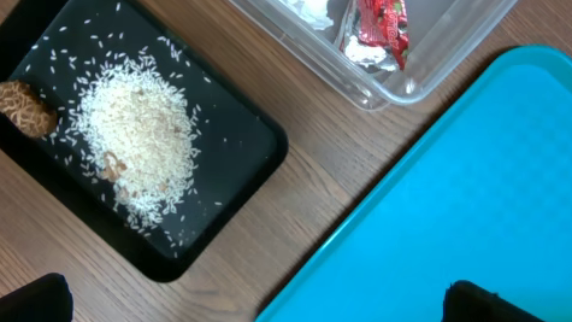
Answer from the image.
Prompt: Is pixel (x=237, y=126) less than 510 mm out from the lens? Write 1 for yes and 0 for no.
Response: 1

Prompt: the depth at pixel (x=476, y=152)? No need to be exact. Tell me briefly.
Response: The camera is separated from pixel (x=476, y=152) by 387 mm.

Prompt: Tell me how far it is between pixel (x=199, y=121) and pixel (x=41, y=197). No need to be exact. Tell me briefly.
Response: As the crow flies, pixel (x=199, y=121) to pixel (x=41, y=197) is 182 mm.

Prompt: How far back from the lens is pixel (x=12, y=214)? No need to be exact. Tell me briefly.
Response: The camera sees pixel (x=12, y=214) at a depth of 383 mm.

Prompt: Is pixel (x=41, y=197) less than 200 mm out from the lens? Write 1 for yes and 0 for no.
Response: 0

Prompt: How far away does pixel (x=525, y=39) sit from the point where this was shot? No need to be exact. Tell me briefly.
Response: The z-distance from the camera to pixel (x=525, y=39) is 378 mm.

